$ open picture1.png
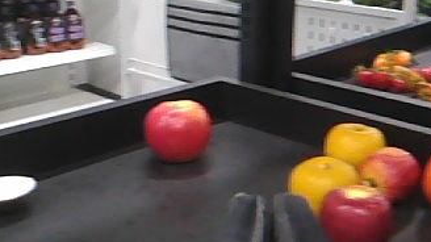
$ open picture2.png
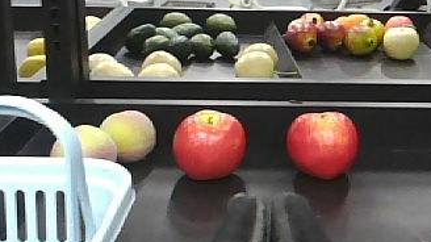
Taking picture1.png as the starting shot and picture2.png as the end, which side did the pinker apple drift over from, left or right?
left
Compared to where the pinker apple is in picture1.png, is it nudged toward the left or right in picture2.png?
right
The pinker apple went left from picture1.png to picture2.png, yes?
no
